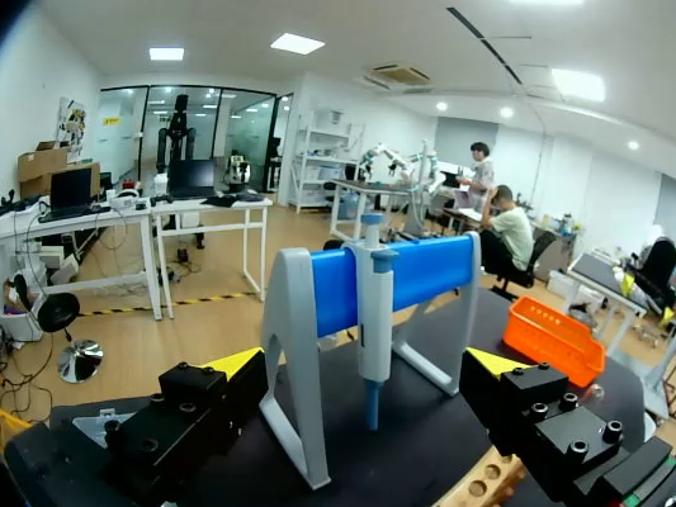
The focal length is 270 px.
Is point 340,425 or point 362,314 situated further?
point 340,425

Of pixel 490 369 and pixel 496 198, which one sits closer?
pixel 490 369

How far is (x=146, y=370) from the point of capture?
1098mm

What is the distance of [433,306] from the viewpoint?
2189mm

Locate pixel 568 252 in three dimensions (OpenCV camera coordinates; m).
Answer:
(3.294, -0.011, 2.825)

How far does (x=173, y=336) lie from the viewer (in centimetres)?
140.6

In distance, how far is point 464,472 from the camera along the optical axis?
248mm

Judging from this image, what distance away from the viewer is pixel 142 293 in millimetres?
1703

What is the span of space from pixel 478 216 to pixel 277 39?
3319mm

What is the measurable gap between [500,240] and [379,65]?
10.207 ft

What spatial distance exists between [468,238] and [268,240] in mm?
3058

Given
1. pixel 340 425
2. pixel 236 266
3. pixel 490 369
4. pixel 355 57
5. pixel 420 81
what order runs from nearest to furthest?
pixel 490 369 < pixel 340 425 < pixel 236 266 < pixel 355 57 < pixel 420 81

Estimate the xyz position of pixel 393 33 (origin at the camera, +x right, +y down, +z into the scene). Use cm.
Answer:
(54.8, -244.1, 219.4)

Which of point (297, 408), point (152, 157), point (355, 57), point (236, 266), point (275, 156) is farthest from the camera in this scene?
point (275, 156)

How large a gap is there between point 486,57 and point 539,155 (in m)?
2.955

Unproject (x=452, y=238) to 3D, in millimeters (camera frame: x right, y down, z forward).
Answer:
(146, -19, 324)

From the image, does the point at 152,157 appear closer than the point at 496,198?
No

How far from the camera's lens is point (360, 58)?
3172 millimetres

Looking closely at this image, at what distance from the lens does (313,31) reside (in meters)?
2.386

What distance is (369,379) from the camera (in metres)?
0.222

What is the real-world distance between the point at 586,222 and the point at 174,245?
629.1cm

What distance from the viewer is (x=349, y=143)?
16.204ft

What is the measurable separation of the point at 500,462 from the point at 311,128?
15.359 feet
